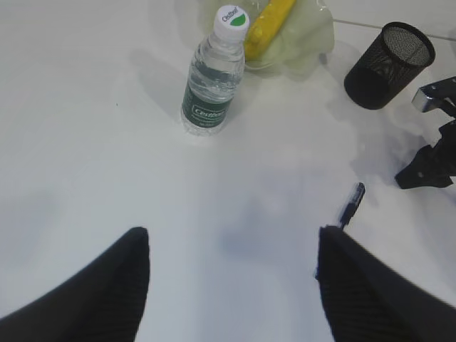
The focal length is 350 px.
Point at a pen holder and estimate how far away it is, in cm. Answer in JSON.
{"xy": [389, 63], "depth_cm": 48.0}
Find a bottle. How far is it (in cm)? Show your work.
Pixel: (212, 74)
Edges: (191, 60), (241, 79)
Span in pixels = sqrt((241 - 191)^2 + (79 - 60)^2) = 53 px
Actual span ≈ 5.7 cm
Distance = focal length * actual span / span in pixels = 350 * 5.7 / 53 = 37.6 cm
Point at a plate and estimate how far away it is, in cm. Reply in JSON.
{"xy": [306, 43], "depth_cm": 55.3}
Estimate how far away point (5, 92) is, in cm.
42.3
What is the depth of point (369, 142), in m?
0.523
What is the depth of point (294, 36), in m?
0.571
